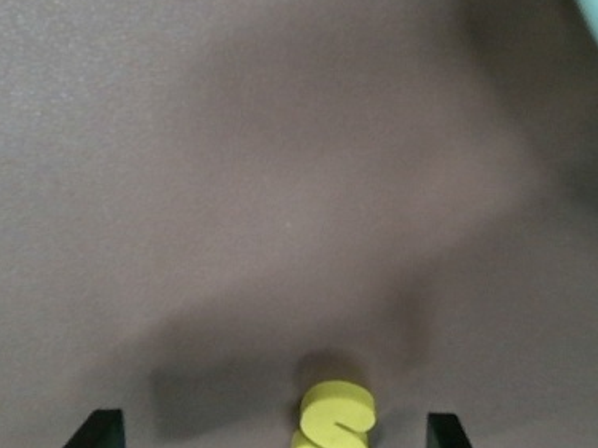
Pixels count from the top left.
Operator: Find the depth of the spot at (x=316, y=308). Measure in millimeters.
Robot: 156
Operator: Camera distance of the spot at (x=48, y=171) (millimeters)?
Robot: 148
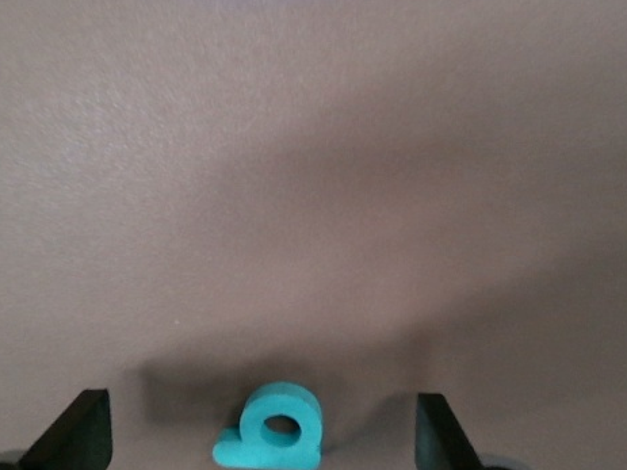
Operator: Find the depth of the spot at (x=463, y=19). Measure in millimeters.
Robot: 137
Operator: Camera distance of the spot at (x=197, y=309) (millimeters)?
Robot: 156
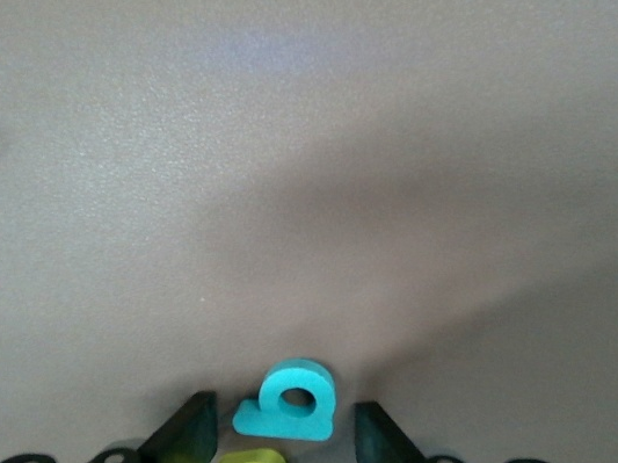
Operator: Find the depth of the spot at (x=550, y=6). Measure in millimeters.
Robot: 124
Operator: Camera distance of the spot at (x=423, y=223) (millimeters)?
Robot: 135
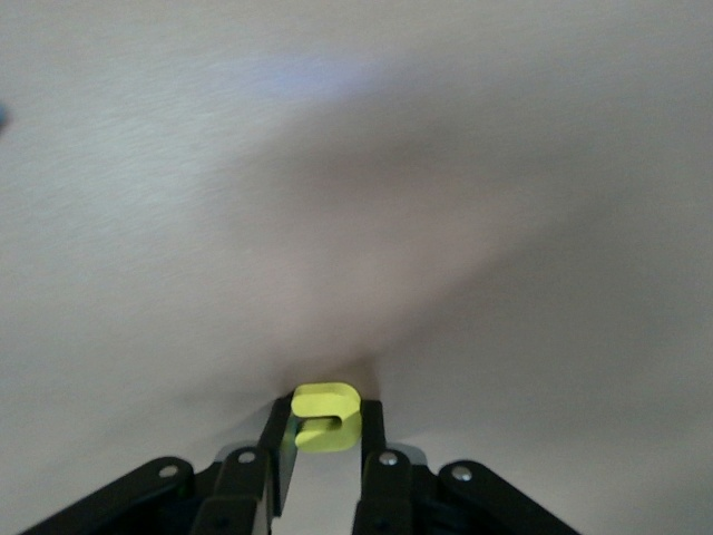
Operator: Find the depth of the spot at (x=49, y=416). Measure in millimeters.
Robot: 156
Operator: Camera distance of the spot at (x=321, y=154) (millimeters)?
Robot: 134
